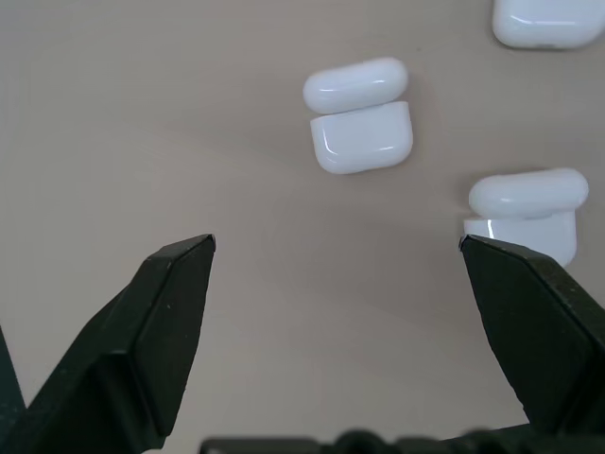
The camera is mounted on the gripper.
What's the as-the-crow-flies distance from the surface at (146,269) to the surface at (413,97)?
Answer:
159 millimetres.
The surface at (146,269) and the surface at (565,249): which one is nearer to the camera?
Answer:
The surface at (146,269).
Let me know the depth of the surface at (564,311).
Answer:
65 millimetres.
